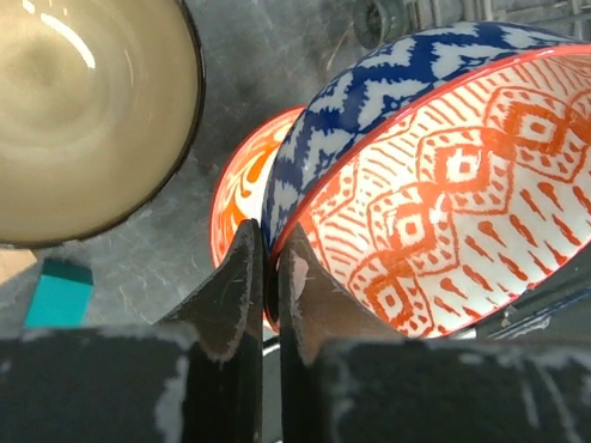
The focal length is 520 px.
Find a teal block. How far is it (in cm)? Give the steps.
Pixel: (61, 296)
Opposite edges: (35, 290), (86, 307)
Apparent span = √((86 − 35)² + (307 − 290)²) = 54 px
Physical span ≈ 2.5 cm
Distance = focal length × physical span ÷ apparent span = 520 × 2.5 ÷ 54 = 24.1 cm
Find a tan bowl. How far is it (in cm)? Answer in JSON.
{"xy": [12, 74], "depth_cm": 23.5}
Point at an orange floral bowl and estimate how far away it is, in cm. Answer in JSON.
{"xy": [467, 153], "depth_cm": 18.0}
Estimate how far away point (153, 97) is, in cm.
23.1
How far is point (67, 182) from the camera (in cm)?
22.9
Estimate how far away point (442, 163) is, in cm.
18.3
